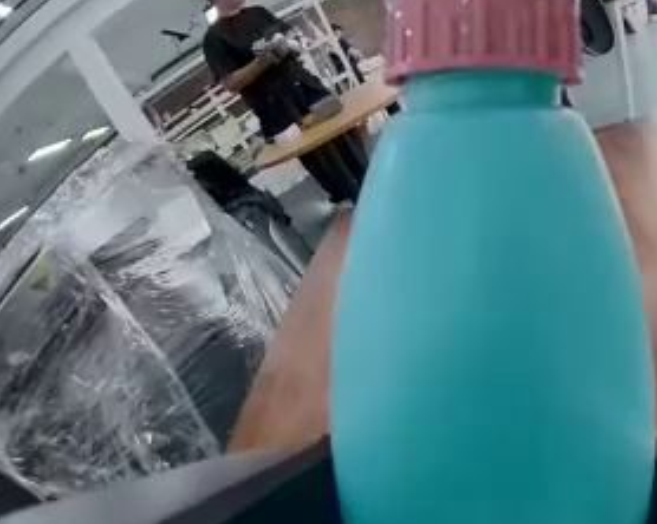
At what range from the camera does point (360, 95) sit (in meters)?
1.70

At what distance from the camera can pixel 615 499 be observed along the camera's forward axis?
0.04 m

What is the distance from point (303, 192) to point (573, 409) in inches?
149.37

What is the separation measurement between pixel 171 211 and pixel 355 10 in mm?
5339

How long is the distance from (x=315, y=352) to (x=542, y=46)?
0.41 meters

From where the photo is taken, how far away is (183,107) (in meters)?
3.93

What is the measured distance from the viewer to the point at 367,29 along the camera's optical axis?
4.76 metres

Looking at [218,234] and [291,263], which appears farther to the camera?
[291,263]

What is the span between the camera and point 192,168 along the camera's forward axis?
4.621ft

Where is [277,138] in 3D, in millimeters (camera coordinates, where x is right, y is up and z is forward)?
(-263, 586, 1776)

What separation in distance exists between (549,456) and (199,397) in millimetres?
619

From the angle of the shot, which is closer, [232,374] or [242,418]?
[242,418]

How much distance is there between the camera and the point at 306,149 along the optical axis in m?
1.46

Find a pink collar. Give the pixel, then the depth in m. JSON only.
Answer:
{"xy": [483, 20], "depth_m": 0.042}

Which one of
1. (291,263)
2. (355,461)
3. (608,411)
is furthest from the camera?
(291,263)

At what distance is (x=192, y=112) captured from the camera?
12.521ft

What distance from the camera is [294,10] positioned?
373.3cm

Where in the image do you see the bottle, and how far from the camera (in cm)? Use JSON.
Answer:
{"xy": [495, 355], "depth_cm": 4.3}

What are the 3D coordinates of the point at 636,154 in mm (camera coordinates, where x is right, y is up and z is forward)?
(377, 148, 327)
